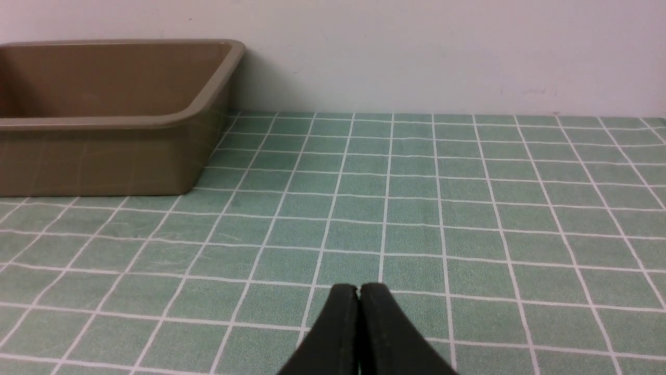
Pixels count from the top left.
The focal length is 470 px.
Distance (the spot at pixel (560,35), the spot at pixel (104,214)) (cm) = 51
the spot at pixel (263,242) distance from viewpoint (cm) = 39
the spot at pixel (104,214) distance from lens (cm) = 43
nearest pick (the spot at pixel (499,143), the spot at pixel (548,212)) = spot at pixel (548,212)
range to the spot at pixel (217,259) (cm) = 38
sensor-to-spot at pixel (188,257) distance (cm) = 38
the spot at pixel (560,35) distance from lens (cm) = 53
the spot at pixel (217,259) → the spot at pixel (548,212) length (cm) = 29
